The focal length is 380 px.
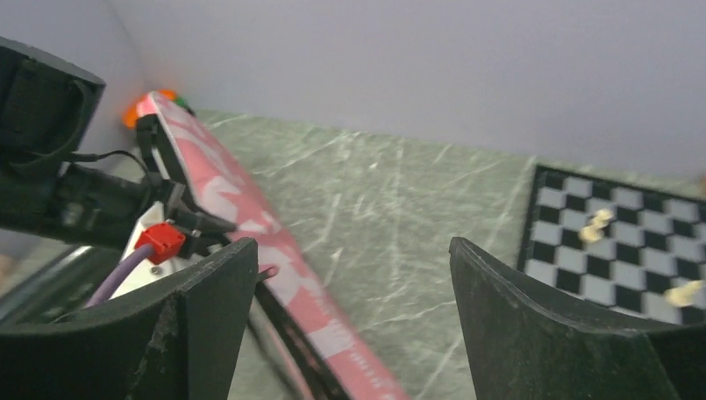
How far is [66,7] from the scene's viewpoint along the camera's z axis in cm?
67.8

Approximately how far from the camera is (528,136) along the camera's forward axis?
0.651 metres

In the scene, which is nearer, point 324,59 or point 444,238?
point 444,238

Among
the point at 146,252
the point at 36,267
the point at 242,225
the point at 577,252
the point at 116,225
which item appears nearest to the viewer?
the point at 146,252

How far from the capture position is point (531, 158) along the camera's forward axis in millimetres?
671

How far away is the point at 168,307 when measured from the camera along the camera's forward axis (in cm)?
8.5

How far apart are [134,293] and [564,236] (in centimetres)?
57.6

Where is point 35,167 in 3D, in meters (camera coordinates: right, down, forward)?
(-0.204, -0.021, 0.249)

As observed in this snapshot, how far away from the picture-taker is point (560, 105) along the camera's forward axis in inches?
23.15

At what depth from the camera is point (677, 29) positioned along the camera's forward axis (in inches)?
18.06

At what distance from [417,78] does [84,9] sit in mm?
624

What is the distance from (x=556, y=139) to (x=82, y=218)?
0.660 m

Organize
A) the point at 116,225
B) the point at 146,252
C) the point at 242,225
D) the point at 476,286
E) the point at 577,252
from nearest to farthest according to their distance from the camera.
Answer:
1. the point at 476,286
2. the point at 146,252
3. the point at 116,225
4. the point at 242,225
5. the point at 577,252

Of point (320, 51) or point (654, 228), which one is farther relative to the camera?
point (320, 51)

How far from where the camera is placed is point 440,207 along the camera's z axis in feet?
2.045

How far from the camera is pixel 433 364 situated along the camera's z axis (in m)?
0.469

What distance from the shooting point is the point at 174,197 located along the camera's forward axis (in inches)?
11.41

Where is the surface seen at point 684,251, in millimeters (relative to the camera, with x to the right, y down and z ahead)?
(460, 71, 506)

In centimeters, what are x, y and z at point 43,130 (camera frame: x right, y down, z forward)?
(-19.5, -4.4, 24.4)

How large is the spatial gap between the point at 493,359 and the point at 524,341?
0.076 ft

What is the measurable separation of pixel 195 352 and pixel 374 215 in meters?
0.536

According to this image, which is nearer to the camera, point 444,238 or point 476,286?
point 476,286

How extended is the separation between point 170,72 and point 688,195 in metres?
1.003
